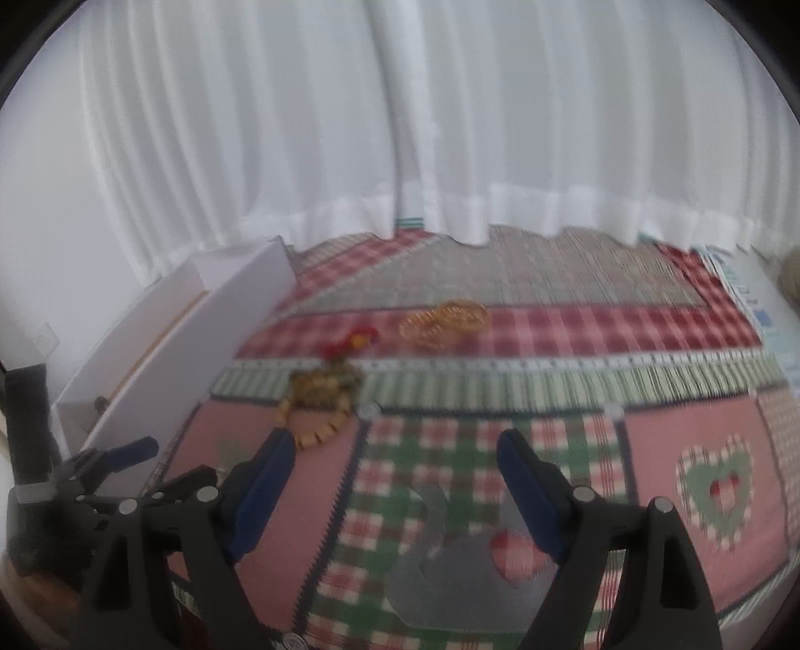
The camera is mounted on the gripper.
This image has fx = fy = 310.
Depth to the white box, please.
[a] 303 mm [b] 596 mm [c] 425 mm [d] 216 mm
a

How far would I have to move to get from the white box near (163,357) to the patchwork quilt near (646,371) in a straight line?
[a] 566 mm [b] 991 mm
a

